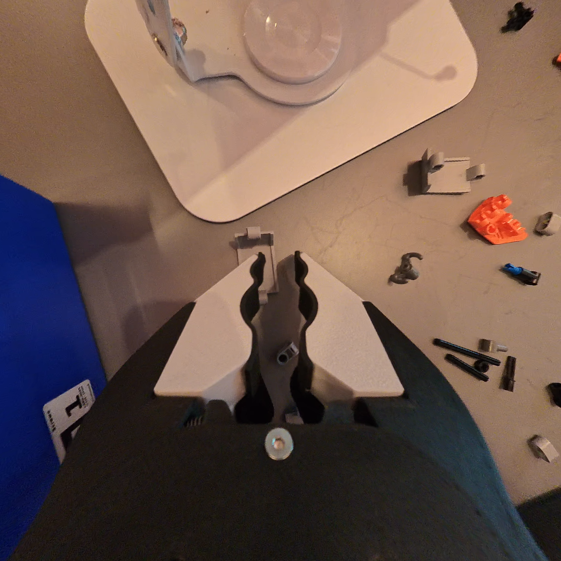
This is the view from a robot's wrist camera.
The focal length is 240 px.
How far off is pixel (49, 505) from whoever took this picture? Reply in plain English.
Looks like 4.4 cm.
How far off is pixel (504, 65) from whoever took this picture? Reply in plain English.
Looks like 18.4 cm.
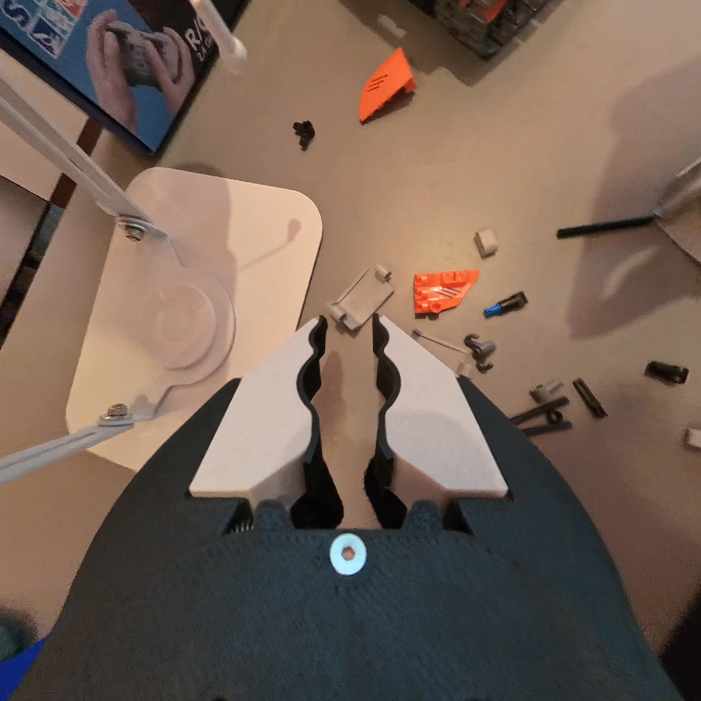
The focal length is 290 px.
How far off is pixel (634, 106) from whoever took this picture? Reply in plain English.
Looks like 17.1 cm.
How far off is pixel (439, 37) from whoever took this picture? Reply in plain English.
Looks like 19.4 cm.
